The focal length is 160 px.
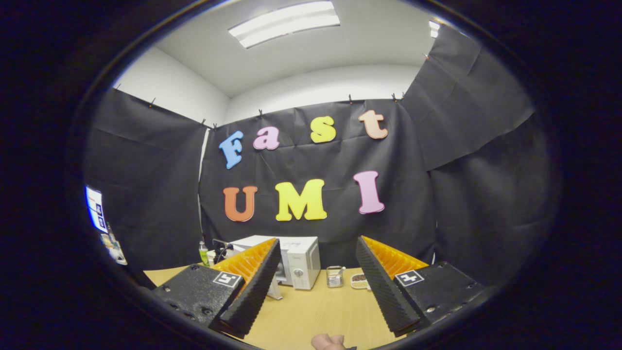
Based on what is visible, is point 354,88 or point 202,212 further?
point 354,88

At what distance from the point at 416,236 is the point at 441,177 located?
0.462 metres

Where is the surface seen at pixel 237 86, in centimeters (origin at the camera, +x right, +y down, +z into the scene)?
(-123.4, -171.8, 194.0)

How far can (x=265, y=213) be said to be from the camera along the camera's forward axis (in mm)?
1047

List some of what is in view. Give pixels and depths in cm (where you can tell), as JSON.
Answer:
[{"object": "microwave oven", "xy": [299, 262], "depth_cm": 55.3}, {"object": "table", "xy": [311, 311]}]

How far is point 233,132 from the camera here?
127.1 centimetres

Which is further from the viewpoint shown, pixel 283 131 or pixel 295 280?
pixel 283 131

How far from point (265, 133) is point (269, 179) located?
17.88 inches

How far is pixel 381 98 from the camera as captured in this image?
1.141m

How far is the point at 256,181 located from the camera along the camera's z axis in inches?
44.26

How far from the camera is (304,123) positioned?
1.170 meters

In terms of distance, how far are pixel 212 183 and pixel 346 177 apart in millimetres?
1118

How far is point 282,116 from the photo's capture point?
1.223 meters

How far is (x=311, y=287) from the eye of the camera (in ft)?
1.771

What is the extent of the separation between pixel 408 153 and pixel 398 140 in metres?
0.134

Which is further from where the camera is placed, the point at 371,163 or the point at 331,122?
the point at 331,122

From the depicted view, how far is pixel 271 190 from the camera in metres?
1.089

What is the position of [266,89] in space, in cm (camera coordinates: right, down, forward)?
(-69.7, -153.7, 193.9)
